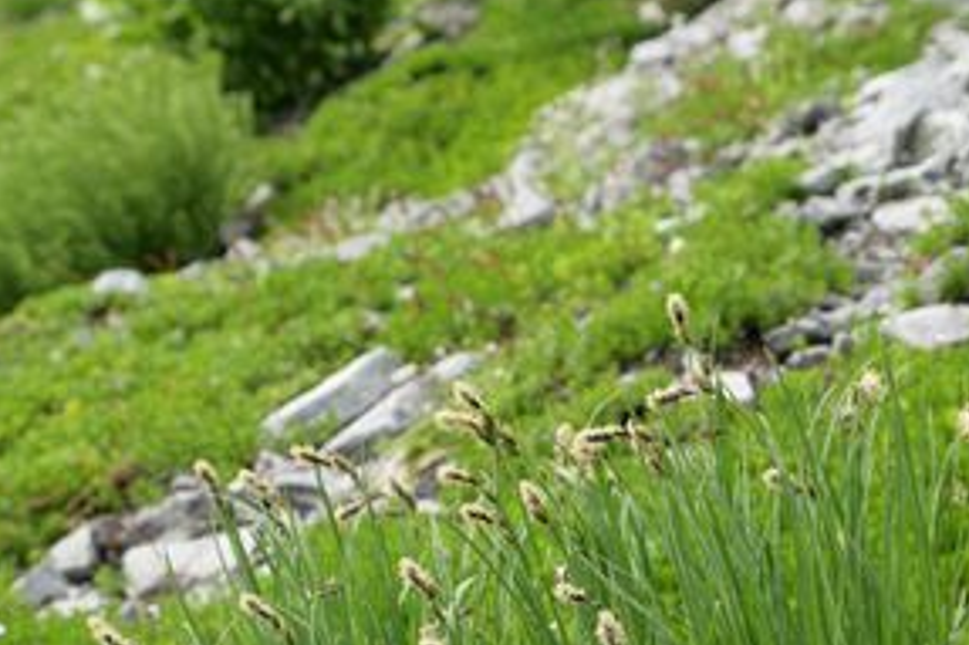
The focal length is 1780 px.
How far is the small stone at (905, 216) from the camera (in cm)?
769.5
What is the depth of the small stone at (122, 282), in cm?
1096.9
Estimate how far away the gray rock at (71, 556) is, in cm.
791.0
